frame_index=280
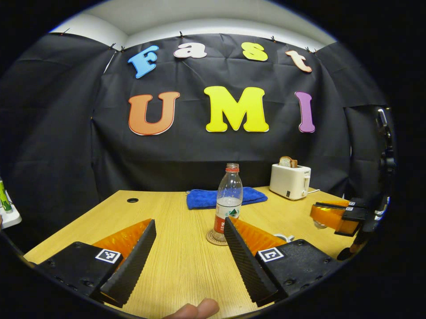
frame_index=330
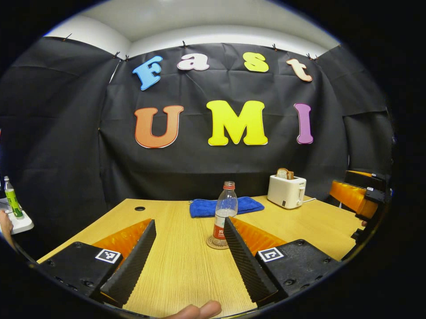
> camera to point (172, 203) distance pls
roughly 673mm
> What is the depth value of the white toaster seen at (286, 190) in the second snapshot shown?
roughly 594mm
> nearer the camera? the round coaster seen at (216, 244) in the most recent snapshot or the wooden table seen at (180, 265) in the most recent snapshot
the wooden table
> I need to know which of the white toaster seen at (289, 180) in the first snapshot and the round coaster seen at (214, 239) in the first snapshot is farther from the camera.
the white toaster
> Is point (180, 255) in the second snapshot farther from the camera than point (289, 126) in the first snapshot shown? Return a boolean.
false
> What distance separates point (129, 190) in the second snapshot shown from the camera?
roughly 714mm
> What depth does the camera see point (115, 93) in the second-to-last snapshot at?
roughly 614mm
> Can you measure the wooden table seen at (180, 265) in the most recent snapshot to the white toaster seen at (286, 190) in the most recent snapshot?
roughly 567mm
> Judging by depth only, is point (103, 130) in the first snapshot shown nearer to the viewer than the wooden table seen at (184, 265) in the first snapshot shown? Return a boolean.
false
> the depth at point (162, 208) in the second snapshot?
roughly 594mm
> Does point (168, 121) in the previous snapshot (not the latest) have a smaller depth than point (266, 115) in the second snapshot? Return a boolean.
true
